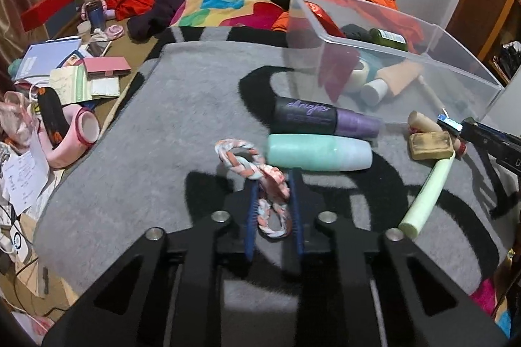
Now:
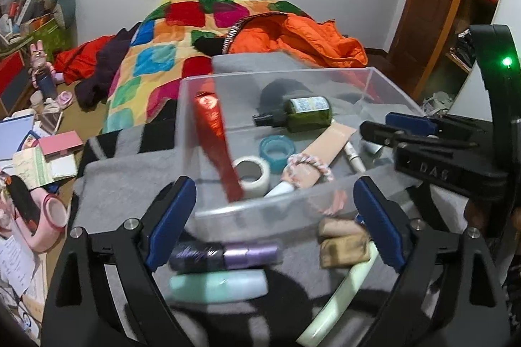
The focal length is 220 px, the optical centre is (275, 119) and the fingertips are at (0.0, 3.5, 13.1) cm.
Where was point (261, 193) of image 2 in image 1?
[361, 81]
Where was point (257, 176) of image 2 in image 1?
[359, 68]
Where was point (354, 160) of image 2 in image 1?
[427, 88]
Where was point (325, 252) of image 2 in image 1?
[416, 142]
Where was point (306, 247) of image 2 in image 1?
[395, 138]
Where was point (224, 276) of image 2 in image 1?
[332, 140]
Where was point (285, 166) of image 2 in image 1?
[377, 72]
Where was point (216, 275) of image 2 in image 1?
[324, 137]
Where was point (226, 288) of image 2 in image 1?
[335, 152]
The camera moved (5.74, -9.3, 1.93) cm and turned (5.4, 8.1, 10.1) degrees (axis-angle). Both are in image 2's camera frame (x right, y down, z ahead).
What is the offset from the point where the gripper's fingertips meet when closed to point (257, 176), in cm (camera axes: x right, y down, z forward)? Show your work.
In image 1: (359, 68)
Lens distortion: small
Corrected for the turn = (359, 68) rotated by (-5.4, -8.1, -10.1) degrees = (316, 81)
Disparity in y = 81 - 176 = -95 px
Pixels from centre = 81 - 119 = -38 px
Depth = (focal length × move down - pixels from centre × move ahead) / disparity = (220 × (-9.3) - (-38) × 1.93) / (-95) = (-2046 - (-73.34)) / (-95) = -1972.66 / (-95) = 20.8 cm
Right of the camera ≈ -1.7 cm
Down from the camera ≈ 5.6 cm
From the fingertips = (right, down, depth) - fingertips = (-1.7, 5.6, 20.8) - (0.0, 3.5, 13.1) = (-1.7, 2.1, 7.7) cm
Is that point where the fingertips would close? no
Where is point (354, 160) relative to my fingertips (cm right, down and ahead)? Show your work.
In image 1: (427, 88)
Lens distortion: too large to triangulate
Estimated depth ≈ 23.6 cm
Right of the camera ≈ 9.1 cm
Down from the camera ≈ 4.7 cm
From the fingertips = (right, down, depth) - fingertips = (9.1, 4.7, 23.6) - (0.0, 3.5, 13.1) = (9.1, 1.2, 10.5) cm
Is that point where the fingertips would close? no
